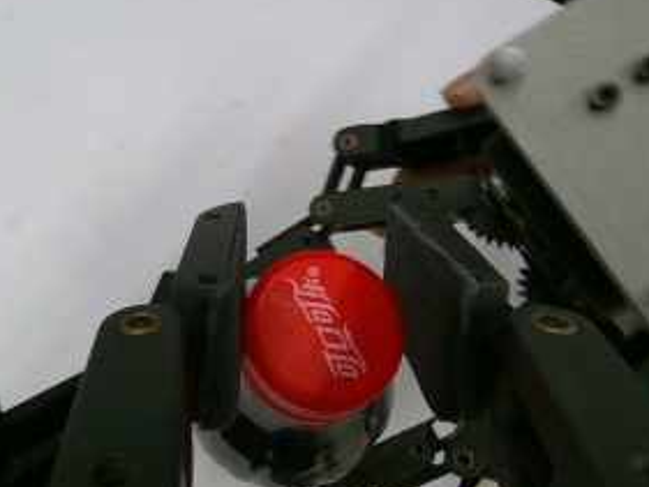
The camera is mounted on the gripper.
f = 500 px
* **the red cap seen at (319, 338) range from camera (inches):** 3.7
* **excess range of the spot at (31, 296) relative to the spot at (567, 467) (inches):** 7.7
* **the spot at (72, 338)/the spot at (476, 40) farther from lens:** spot at (476, 40)
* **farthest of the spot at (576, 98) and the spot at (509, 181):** spot at (509, 181)
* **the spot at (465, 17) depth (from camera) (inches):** 16.2
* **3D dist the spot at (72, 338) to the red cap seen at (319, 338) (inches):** 8.1
